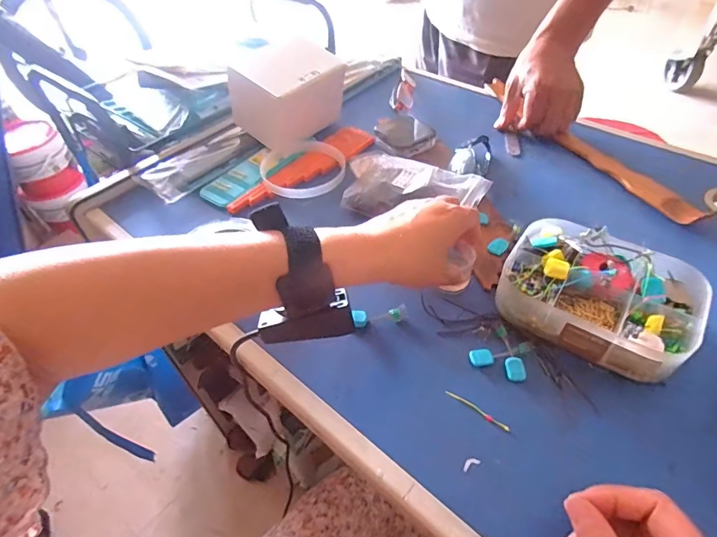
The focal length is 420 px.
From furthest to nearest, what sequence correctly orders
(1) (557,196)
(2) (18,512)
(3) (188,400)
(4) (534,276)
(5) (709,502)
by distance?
(3) (188,400), (1) (557,196), (4) (534,276), (5) (709,502), (2) (18,512)

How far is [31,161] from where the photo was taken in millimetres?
1646

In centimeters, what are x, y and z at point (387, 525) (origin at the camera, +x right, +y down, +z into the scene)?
(3.7, 33.4, 54.5)

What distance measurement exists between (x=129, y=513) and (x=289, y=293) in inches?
41.43

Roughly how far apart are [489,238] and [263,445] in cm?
67.2

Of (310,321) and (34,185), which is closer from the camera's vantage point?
(310,321)

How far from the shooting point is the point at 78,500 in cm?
106.4

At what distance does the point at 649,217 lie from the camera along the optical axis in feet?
1.553

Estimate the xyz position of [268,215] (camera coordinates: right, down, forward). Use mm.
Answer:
(-60, -35, 279)

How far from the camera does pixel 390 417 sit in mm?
339

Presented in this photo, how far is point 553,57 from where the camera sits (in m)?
0.573

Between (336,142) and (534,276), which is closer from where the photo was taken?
(534,276)

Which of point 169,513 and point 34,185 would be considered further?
point 34,185

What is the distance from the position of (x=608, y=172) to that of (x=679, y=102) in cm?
233.1

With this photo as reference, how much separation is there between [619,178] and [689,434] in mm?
325

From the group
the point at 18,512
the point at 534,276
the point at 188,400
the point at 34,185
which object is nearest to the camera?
the point at 18,512

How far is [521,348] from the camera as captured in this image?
1.197ft

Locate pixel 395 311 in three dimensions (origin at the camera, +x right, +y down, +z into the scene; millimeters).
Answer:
(35, 41, 397)

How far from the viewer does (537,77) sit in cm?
55.6

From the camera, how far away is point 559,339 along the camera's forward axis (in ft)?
1.187

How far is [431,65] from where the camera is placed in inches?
39.93

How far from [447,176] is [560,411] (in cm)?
26.2

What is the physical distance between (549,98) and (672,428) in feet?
1.406
